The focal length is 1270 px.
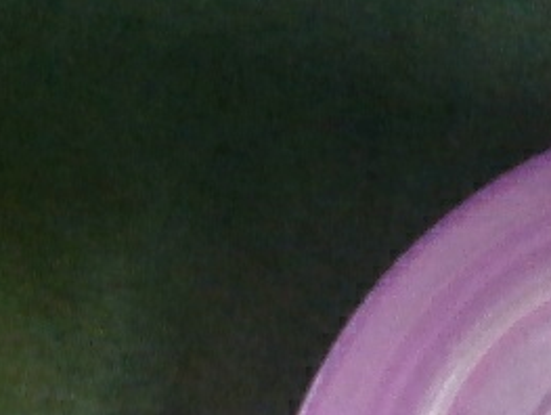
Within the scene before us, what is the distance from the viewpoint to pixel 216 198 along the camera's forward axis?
0.647ft

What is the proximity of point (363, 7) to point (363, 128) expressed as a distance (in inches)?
0.73

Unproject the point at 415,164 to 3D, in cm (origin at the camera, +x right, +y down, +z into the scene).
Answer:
(2.1, -0.7, 19.4)

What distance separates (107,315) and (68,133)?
0.094 ft

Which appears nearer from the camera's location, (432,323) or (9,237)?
(432,323)

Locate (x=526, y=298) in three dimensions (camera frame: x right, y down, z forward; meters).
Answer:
(0.038, 0.014, 0.188)

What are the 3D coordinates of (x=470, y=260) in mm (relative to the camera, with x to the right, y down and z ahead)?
(26, 7, 170)

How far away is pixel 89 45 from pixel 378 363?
70mm

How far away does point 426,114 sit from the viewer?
0.636 ft

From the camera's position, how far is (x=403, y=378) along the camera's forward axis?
183mm

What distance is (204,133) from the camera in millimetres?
198

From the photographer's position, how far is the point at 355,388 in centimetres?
16.3

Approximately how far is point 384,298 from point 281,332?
0.156 feet

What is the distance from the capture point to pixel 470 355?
7.45 inches

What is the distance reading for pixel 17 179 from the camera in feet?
0.659

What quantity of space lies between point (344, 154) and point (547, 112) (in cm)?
3.2

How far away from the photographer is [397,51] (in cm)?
19.4

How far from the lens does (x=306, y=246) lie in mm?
196

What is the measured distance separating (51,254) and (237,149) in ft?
0.108
